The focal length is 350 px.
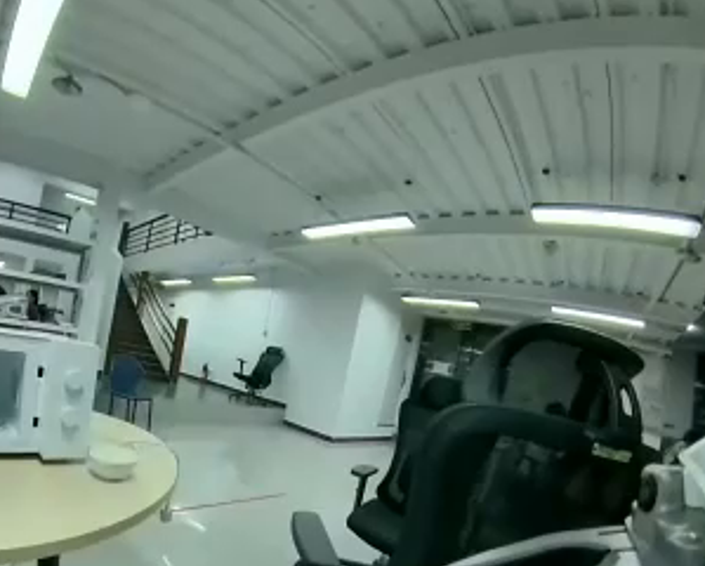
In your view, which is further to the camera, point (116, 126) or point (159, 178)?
point (159, 178)

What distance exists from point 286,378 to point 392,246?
2701 mm

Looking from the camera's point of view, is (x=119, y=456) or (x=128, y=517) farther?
(x=119, y=456)

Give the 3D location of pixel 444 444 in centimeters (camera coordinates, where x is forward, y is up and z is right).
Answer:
(44.4, -19.5, 12.8)

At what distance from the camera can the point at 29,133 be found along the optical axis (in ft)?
8.990

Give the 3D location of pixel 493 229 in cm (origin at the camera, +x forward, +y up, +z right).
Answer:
(399.5, 57.5, 144.7)

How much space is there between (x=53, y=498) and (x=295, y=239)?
512.7 centimetres

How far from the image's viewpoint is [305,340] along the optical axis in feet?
19.348

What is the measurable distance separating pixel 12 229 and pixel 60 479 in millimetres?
3225

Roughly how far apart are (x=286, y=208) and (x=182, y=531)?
3.918 metres

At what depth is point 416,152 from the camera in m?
3.244

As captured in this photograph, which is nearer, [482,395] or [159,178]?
[482,395]

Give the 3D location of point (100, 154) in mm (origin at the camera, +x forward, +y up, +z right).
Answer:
(3360, 1610, -2528)

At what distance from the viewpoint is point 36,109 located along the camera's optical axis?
96.80 inches

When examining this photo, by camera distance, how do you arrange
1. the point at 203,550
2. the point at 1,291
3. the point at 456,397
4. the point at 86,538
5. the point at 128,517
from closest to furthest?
1. the point at 86,538
2. the point at 128,517
3. the point at 203,550
4. the point at 456,397
5. the point at 1,291

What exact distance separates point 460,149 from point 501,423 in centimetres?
300.7

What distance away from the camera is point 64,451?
0.488m

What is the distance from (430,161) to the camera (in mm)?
3360

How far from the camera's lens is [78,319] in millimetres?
3001

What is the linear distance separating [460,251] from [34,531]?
5.050 m

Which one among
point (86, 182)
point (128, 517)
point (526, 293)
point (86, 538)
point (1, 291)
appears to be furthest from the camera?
point (526, 293)

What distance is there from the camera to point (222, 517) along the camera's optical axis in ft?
5.993

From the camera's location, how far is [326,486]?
3076 mm
